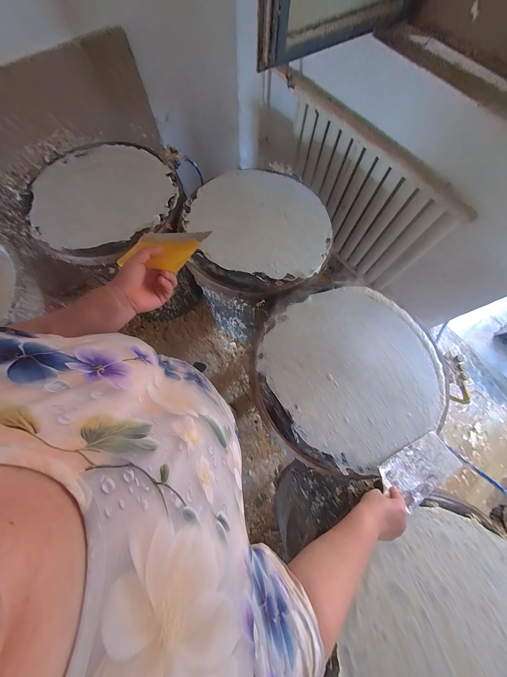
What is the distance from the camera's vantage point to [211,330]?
1448 millimetres

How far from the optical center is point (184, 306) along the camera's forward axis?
1.476 meters

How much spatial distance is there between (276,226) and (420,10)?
0.675 m

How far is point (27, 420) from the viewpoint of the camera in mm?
158

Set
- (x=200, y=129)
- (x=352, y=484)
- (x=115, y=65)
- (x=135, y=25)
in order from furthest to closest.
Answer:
(x=200, y=129) > (x=115, y=65) > (x=135, y=25) > (x=352, y=484)

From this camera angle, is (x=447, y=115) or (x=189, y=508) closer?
(x=189, y=508)

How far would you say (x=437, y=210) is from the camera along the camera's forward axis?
0.854m

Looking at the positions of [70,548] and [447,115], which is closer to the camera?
[70,548]

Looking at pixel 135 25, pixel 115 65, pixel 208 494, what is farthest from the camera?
pixel 115 65

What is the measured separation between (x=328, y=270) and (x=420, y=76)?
0.933 metres

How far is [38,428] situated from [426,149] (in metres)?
1.264

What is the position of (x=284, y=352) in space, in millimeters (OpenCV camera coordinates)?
(99, 43, 683)

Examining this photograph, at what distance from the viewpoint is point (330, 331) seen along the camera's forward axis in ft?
2.261

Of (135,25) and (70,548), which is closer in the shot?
(70,548)

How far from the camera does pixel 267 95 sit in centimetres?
110.0

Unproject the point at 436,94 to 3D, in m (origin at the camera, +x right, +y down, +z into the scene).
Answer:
(0.577, -0.770, 0.687)

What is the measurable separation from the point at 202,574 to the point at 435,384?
29.29 inches

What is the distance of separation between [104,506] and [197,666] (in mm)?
108

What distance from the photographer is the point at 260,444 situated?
125.1 cm

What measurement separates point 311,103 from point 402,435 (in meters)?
1.292

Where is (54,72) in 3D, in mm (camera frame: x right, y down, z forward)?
(-887, -1183, 968)

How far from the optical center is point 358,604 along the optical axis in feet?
1.670

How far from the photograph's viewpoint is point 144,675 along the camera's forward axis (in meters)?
0.116
